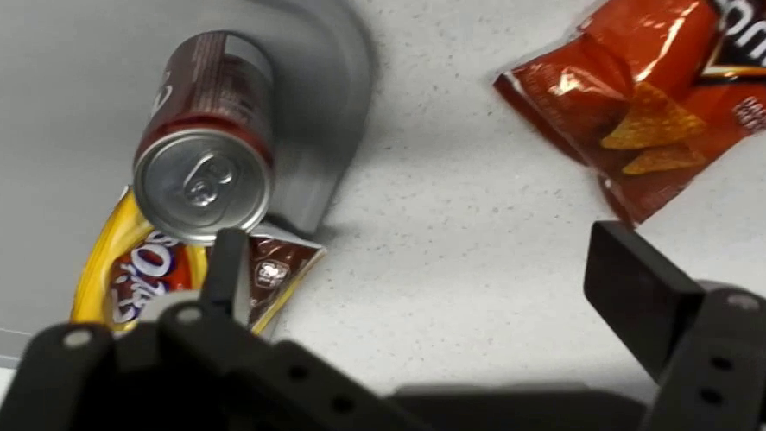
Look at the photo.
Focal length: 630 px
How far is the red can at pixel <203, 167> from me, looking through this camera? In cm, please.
24.4

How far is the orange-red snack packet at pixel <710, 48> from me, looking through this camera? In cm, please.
29.5

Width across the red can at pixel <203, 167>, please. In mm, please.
51

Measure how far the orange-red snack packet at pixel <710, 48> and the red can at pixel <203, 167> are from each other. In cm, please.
24.1

